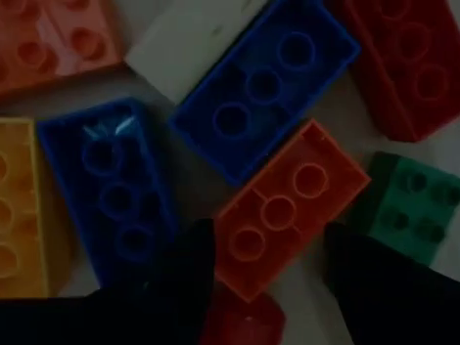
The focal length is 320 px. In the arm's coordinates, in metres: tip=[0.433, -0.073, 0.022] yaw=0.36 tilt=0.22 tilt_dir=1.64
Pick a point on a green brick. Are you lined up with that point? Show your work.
Green brick: pixel (407, 204)
Going straight down, the gripper lands at: (272, 230)
Error right in the picture ≈ 0.052 m
Error up in the picture ≈ 0.007 m
Picture right, in the arm's axes = (cos(yaw), sin(yaw)) = (cos(0.36), sin(0.36)) = (0.936, 0.352)
Picture up, in the arm's axes = (-sin(yaw), cos(yaw)) = (-0.352, 0.936)
Move = error right × picture right + error up × picture up = 0.052 × (0.936, 0.352) + 0.007 × (-0.352, 0.936) = (0.046, 0.025) m
New position = tip + move = (0.433, -0.073) + (0.046, 0.025) = (0.479, -0.048) m
Distance to move = √(0.046² + 0.025²) = 0.052 m
Lined up (within 0.02 m)? 0.052 ≥ 0.02, so no
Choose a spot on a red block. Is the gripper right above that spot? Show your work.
Red block: pixel (413, 68)
Going straight down, the gripper lands at: (272, 230)
Error right in the picture ≈ 0.050 m
Error up in the picture ≈ 0.056 m
Picture right, in the arm's axes = (cos(yaw), sin(yaw)) = (cos(0.36), sin(0.36)) = (0.936, 0.352)
Picture up, in the arm's axes = (-sin(yaw), cos(yaw)) = (-0.352, 0.936)
Move = error right × picture right + error up × picture up = 0.050 × (0.936, 0.352) + 0.056 × (-0.352, 0.936) = (0.027, 0.070) m
New position = tip + move = (0.433, -0.073) + (0.027, 0.070) = (0.460, -0.003) m
Distance to move = √(0.027² + 0.070²) = 0.075 m
Lined up (within 0.02 m)? 0.075 ≥ 0.02, so no
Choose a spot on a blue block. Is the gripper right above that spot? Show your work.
Blue block: pixel (296, 49)
Going straight down, the gripper lands at: (272, 230)
Error right in the picture ≈ 0.007 m
Error up in the picture ≈ 0.061 m
Picture right, in the arm's axes = (cos(yaw), sin(yaw)) = (cos(0.36), sin(0.36)) = (0.936, 0.352)
Picture up, in the arm's axes = (-sin(yaw), cos(yaw)) = (-0.352, 0.936)
Move = error right × picture right + error up × picture up = 0.007 × (0.936, 0.352) + 0.061 × (-0.352, 0.936) = (-0.015, 0.060) m
New position = tip + move = (0.433, -0.073) + (-0.015, 0.060) = (0.418, -0.013) m
Distance to move = √((-0.015)² + 0.060²) = 0.062 m
Lined up (within 0.02 m)? 0.062 ≥ 0.02, so no
